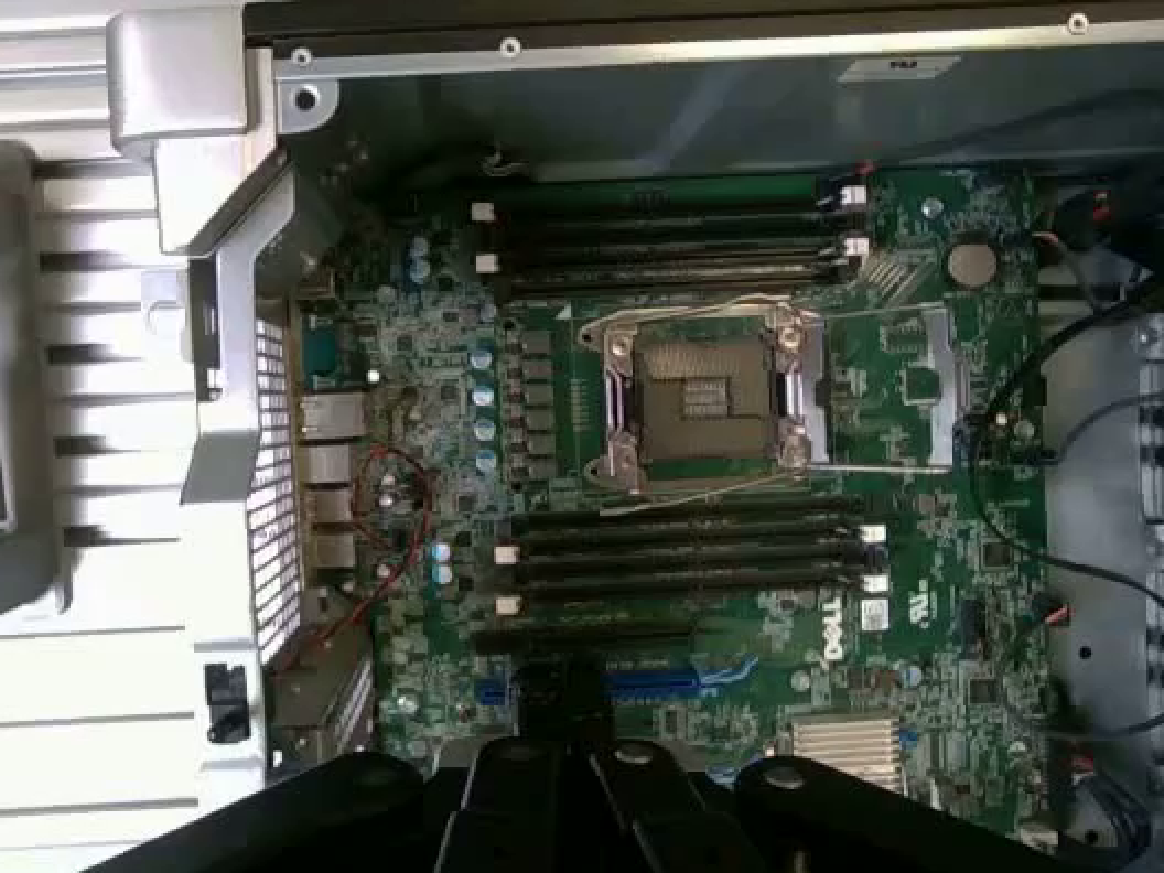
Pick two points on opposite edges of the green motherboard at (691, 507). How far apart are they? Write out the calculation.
Physical size ≈ 25.6 cm
Edges: (353, 515), (968, 501)
Size in pixels = √((968 − 353)² + (515 − 501)²) = 615 px
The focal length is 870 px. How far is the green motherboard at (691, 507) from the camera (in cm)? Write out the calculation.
Depth = focal length × physical size / size in pixels = 870 × 25.6 / 615 = 36.2 cm
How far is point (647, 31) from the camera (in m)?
0.21
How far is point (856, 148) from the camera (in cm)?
32.6
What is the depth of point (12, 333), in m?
0.36
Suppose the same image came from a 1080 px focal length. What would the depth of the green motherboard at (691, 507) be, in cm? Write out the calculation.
Depth = focal length × physical size / size in pixels = 1080 × 25.6 / 615 = 45.0 cm
